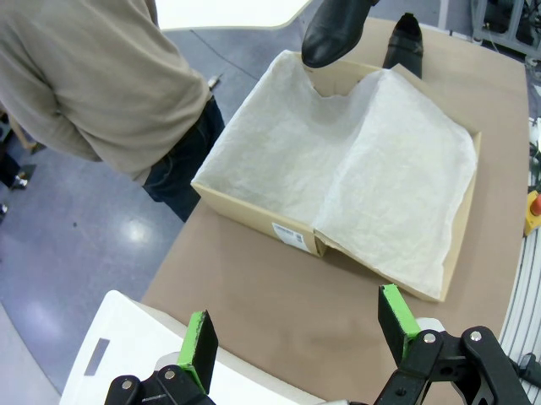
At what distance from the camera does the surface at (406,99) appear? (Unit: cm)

About 47.2 centimeters.

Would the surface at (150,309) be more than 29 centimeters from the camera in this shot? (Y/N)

Y.

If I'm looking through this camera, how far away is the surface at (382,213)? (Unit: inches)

About 16.5 inches.

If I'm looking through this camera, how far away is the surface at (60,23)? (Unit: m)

About 0.366 meters.

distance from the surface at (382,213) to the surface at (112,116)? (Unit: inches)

About 21.1 inches.

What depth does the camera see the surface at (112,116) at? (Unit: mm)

About 552 millimeters.

